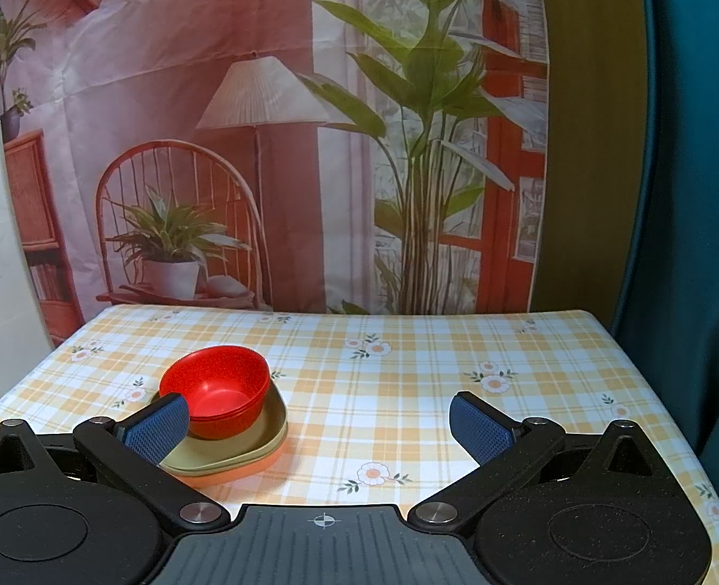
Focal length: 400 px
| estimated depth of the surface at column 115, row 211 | 75.4 cm |
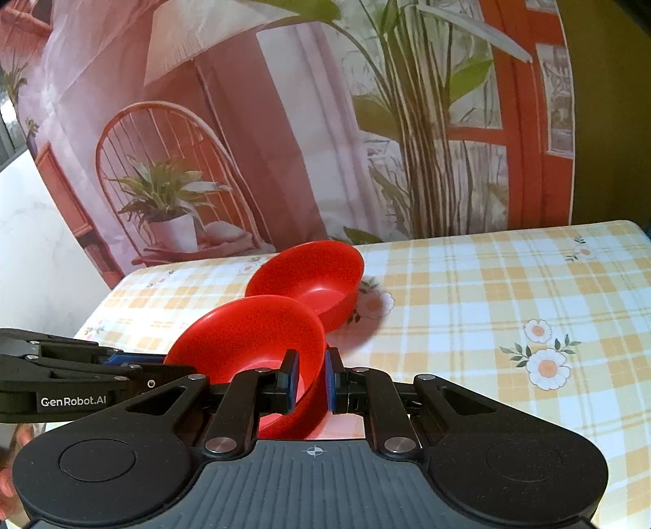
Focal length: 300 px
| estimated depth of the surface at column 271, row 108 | 37.7 cm |
